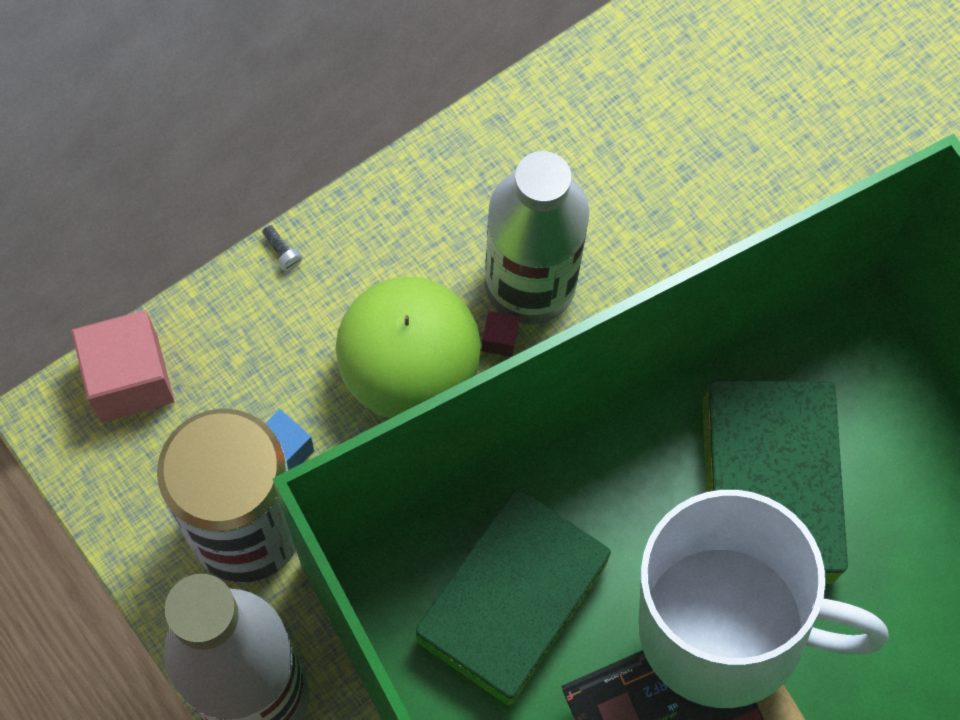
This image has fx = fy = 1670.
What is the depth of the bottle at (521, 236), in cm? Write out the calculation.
Actual size ≈ 5.5 cm
Endpoints: (487, 234), (584, 240)
Apparent size = sqrt((584 - 487)^2 + (240 - 234)^2) = 97 px
Distance = focal length * actual size / apparent size = 1670 * 5.5 / 97 = 94.7 cm
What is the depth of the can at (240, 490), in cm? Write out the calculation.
Actual size ≈ 6.2 cm
Endpoints: (177, 522), (287, 467)
Apparent size = sqrt((287 - 177)^2 + (522 - 467)^2) = 123 px
Distance = focal length * actual size / apparent size = 1670 * 6.2 / 123 = 84.2 cm
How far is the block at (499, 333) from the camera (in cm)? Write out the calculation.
Actual size ≈ 2.4 cm
Endpoints: (496, 353), (504, 314)
Apparent size = sqrt((504 - 496)^2 + (353 - 314)^2) = 40 px
Distance = focal length * actual size / apparent size = 1670 * 2.4 / 40 = 100.2 cm
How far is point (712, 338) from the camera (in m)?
0.975
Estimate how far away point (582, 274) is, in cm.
103.5
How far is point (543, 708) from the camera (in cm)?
93.6
